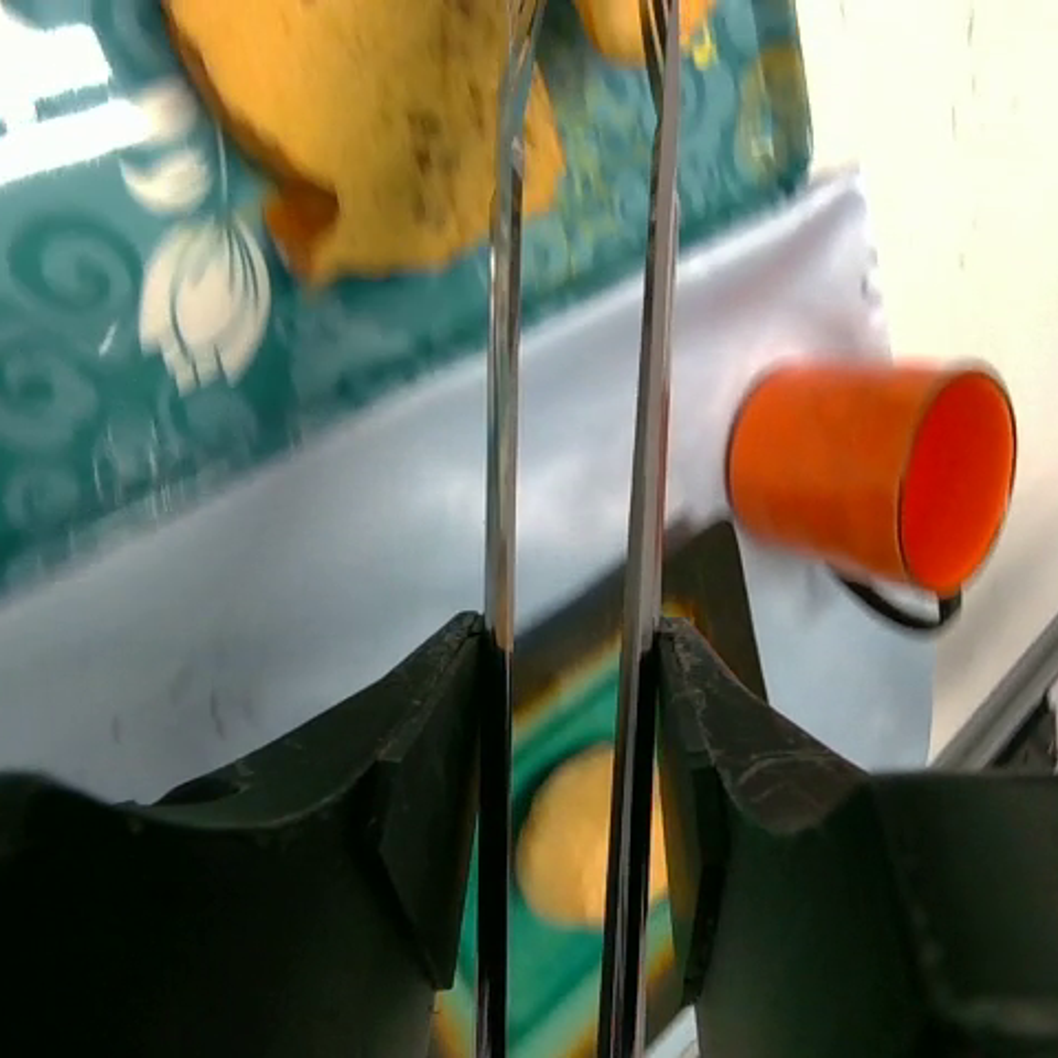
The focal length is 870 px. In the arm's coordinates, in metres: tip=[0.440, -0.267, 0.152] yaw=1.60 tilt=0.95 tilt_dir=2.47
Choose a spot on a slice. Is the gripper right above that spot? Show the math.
Slice: pixel (362, 100)
Spot straight below the gripper: (291, 528)
Gap right in the image ≈ 0.015 m
Gap up in the image ≈ 0.108 m
Image right, in the arm's axes = (cos(yaw), sin(yaw)) = (cos(1.60), sin(1.60)) = (-0.029, 1.000)
Image up, in the arm's axes = (-sin(yaw), cos(yaw)) = (-1.000, -0.029)
Move = gap right × image right + gap up × image up = 0.015 × (-0.029, 1.000) + 0.108 × (-1.000, -0.029) = (-0.108, 0.012) m
Goal = tip + move = (0.440, -0.267) + (-0.108, 0.012) = (0.332, -0.255) m
Length of the move = √((-0.108)² + 0.012²) = 0.109 m
Lined up (within 0.02 m)? 0.109 ≥ 0.02, so no
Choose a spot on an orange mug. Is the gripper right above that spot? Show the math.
Orange mug: pixel (871, 468)
Spot straight below the gripper: (291, 528)
Gap right in the image ≈ 0.184 m
Gap up in the image ≈ 0.008 m
Image right, in the arm's axes = (cos(yaw), sin(yaw)) = (cos(1.60), sin(1.60)) = (-0.029, 1.000)
Image up, in the arm's axes = (-sin(yaw), cos(yaw)) = (-1.000, -0.029)
Move = gap right × image right + gap up × image up = 0.184 × (-0.029, 1.000) + 0.008 × (-1.000, -0.029) = (-0.013, 0.184) m
Goal = tip + move = (0.440, -0.267) + (-0.013, 0.184) = (0.427, -0.083) m
Length of the move = √((-0.013)² + 0.184²) = 0.184 m
Lined up (within 0.02 m)? 0.184 ≥ 0.02, so no
